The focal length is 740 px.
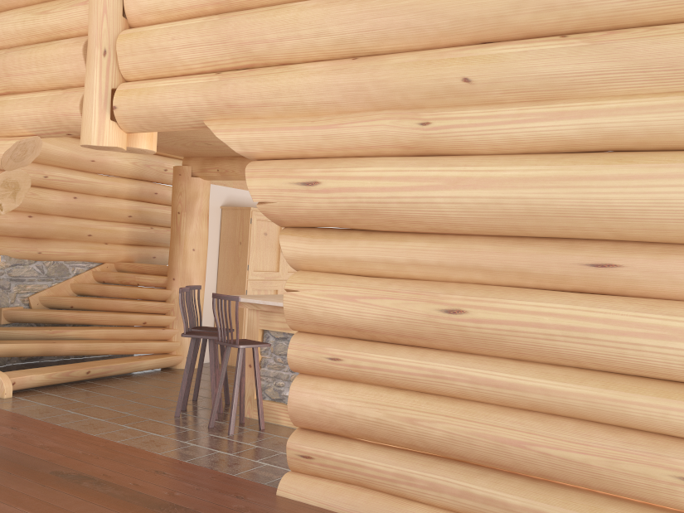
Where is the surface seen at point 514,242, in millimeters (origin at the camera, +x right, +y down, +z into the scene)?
(1081, -87, 4652)

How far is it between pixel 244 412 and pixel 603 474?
4.08m

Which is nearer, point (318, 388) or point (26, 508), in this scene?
point (26, 508)

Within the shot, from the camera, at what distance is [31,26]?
23.8 feet

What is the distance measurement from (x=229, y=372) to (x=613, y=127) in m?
7.33

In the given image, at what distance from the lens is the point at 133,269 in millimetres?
11027

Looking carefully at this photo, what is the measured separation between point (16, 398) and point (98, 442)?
2023 mm

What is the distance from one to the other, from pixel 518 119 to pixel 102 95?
379 cm

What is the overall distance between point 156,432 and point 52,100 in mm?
3284

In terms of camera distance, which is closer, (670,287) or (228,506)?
(670,287)

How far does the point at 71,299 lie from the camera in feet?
33.3

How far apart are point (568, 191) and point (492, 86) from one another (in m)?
0.85

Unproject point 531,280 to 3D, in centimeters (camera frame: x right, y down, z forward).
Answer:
(117, 15, 458)

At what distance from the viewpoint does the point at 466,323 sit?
462 centimetres

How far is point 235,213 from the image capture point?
1109 centimetres

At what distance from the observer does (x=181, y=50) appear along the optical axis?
20.0ft

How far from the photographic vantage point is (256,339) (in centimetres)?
765

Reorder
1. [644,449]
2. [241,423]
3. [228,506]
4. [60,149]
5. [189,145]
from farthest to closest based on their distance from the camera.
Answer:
[60,149] → [189,145] → [241,423] → [228,506] → [644,449]

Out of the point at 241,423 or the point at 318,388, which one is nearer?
the point at 318,388

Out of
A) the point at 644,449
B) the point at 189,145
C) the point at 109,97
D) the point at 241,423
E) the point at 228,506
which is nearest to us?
the point at 644,449

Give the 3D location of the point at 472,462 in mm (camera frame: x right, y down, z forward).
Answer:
(831, 1306, 4664)

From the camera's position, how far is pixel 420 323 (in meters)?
4.79

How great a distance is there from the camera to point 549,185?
436 cm
